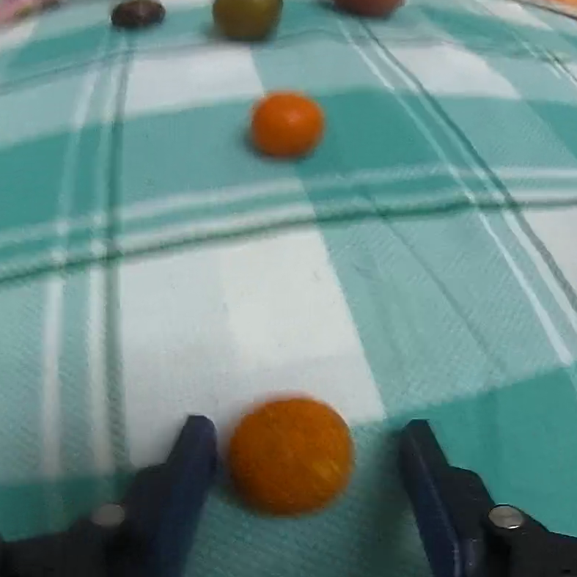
the depth at the small orange fruit at pixel 289,454? Reply in plain English. Answer: Roughly 10.1 centimeters from the viewpoint.
How wide does the hand have to open to take the small orange fruit at pixel 289,454? Reply in plain English. Answer: Approximately 3.0 centimeters.
